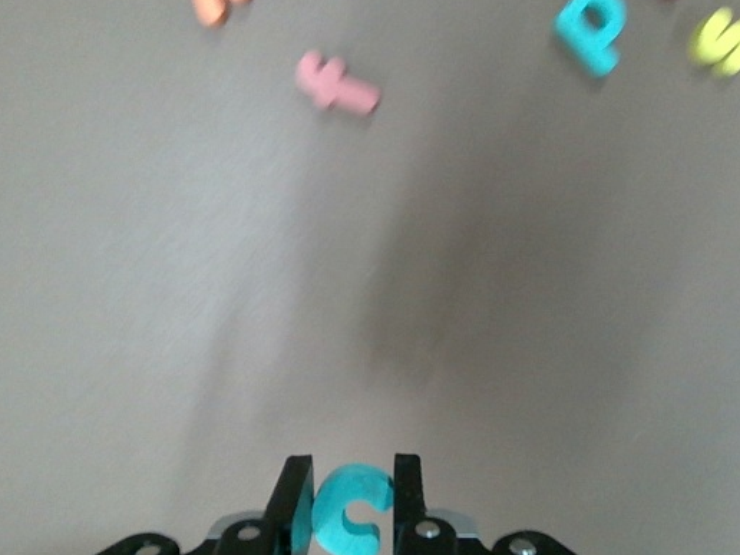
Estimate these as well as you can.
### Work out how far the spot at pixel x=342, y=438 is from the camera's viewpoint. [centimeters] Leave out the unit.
24.7

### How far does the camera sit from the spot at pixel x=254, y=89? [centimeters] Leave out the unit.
22.3

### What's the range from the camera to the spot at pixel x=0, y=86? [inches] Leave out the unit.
8.6

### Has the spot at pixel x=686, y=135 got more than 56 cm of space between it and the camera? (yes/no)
no

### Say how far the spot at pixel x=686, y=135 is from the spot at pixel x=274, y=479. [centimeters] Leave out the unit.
23.6

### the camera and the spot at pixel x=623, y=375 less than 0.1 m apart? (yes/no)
no

